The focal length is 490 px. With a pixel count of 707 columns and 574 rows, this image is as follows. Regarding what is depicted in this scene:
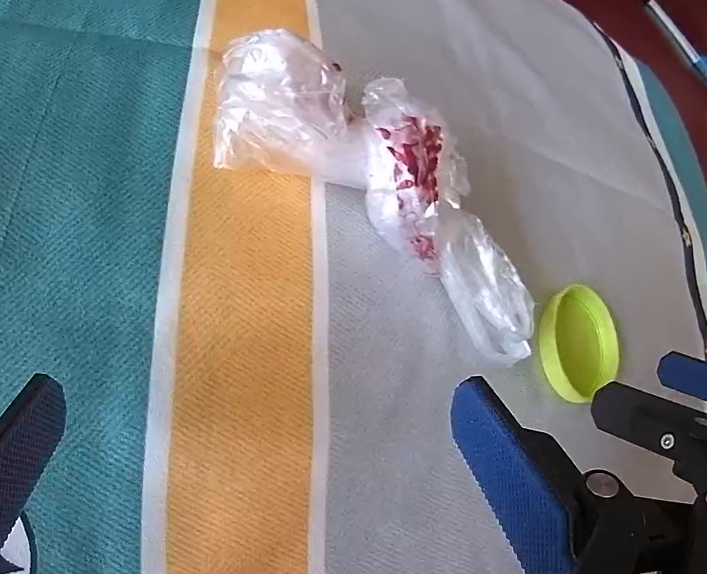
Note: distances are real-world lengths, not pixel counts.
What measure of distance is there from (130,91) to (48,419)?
0.411ft

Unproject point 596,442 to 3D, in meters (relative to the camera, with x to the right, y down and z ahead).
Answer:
(0.126, 0.078, 0.215)

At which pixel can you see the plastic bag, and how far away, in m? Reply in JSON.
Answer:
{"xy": [371, 177], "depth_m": 0.162}

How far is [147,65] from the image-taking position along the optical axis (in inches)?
6.39

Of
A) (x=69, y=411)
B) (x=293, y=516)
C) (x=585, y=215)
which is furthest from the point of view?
(x=585, y=215)

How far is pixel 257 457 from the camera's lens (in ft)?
0.463

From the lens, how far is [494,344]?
0.595 feet

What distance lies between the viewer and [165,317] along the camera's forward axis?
0.463 ft

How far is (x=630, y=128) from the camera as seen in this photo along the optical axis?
34.3 centimetres

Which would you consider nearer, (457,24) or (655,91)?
(457,24)

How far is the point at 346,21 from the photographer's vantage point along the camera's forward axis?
0.223 m

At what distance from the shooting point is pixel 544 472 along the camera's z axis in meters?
0.080

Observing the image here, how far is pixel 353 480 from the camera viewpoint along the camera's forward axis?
153 millimetres

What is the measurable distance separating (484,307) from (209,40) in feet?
0.510

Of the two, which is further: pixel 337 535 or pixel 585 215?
pixel 585 215

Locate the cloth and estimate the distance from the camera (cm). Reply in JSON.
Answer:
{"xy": [16, 177], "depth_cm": 12.8}

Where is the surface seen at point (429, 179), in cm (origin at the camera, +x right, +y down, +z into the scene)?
(2.7, -3.6, 16.2)

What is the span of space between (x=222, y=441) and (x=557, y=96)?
0.297 m

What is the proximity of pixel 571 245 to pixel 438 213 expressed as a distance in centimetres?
12.0
